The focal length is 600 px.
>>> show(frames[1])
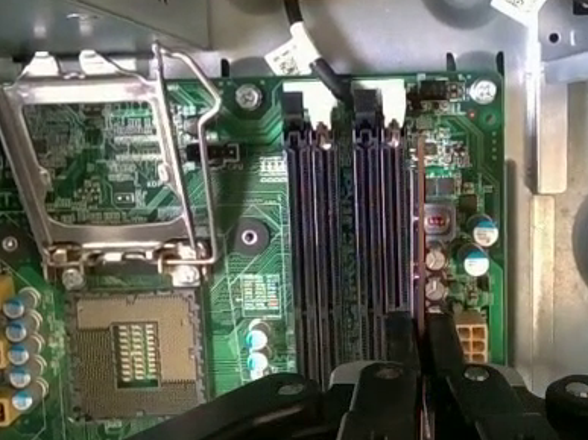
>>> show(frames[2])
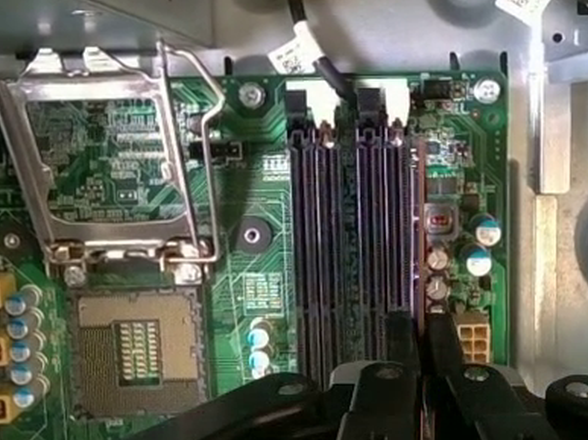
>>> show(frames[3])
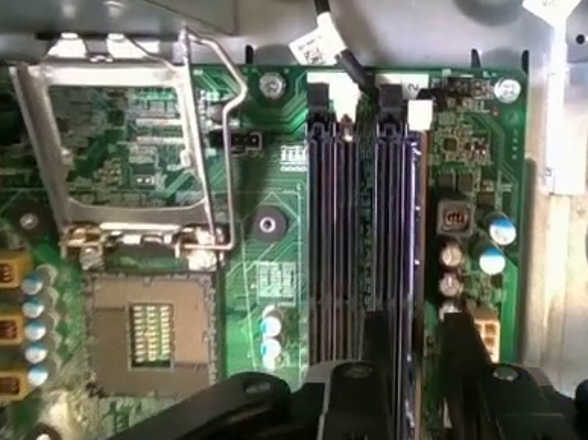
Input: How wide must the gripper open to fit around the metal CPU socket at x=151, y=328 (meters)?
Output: 0.039 meters wide.
